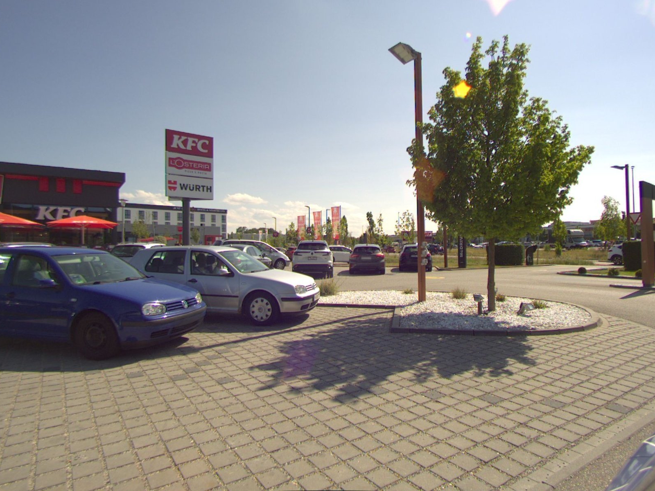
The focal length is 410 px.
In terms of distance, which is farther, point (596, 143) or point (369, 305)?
point (369, 305)

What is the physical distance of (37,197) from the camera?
29274 millimetres

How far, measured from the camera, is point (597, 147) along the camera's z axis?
280 inches

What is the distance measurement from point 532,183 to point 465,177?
1.23 m

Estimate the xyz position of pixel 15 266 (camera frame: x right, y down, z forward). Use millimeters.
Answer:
(-4508, 297, 5910)

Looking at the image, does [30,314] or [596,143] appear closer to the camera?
[30,314]

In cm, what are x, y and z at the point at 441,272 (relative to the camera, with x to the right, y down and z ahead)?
(563, 130, 2009)

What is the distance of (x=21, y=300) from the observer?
5572 mm

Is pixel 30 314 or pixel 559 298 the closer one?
pixel 30 314

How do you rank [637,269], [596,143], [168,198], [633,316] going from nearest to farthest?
1. [596,143]
2. [633,316]
3. [637,269]
4. [168,198]

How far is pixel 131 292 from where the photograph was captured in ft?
18.0

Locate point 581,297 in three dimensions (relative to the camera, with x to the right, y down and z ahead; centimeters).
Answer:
(662, 130, 1055)

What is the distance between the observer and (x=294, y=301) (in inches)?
289

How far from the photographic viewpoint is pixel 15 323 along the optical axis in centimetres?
563

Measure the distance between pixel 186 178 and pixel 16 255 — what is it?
212ft

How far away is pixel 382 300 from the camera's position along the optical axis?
32.3 ft

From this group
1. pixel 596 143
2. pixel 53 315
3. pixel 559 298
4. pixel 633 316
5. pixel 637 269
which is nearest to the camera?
pixel 53 315

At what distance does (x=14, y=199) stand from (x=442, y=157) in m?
31.9

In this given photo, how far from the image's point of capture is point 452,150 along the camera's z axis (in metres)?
7.55

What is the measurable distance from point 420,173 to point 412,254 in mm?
12901

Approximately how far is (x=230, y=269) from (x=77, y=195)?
90.7 feet

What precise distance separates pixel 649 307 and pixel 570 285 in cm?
493

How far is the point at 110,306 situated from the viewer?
17.2 ft
